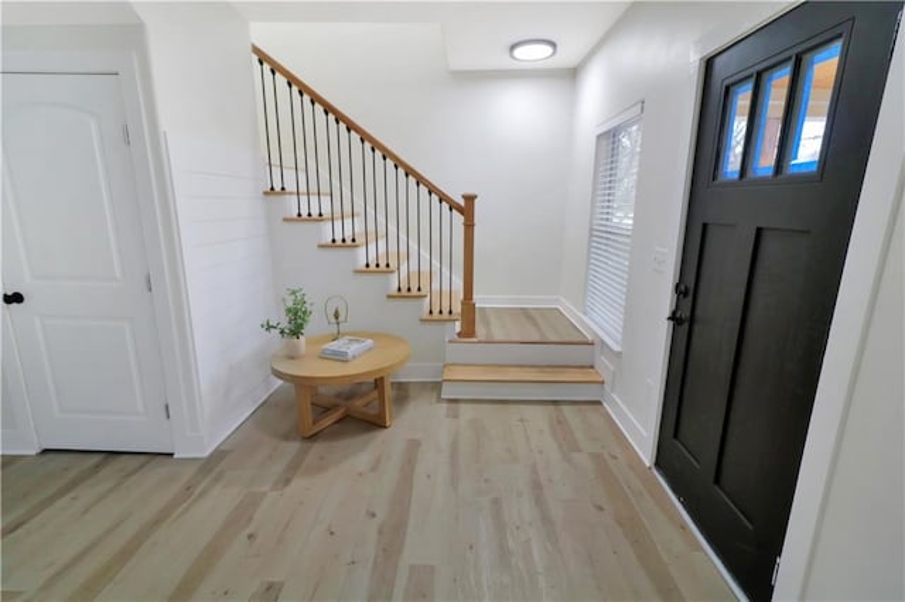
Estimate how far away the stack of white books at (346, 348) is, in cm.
267.6
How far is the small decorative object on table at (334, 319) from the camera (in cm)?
333.8
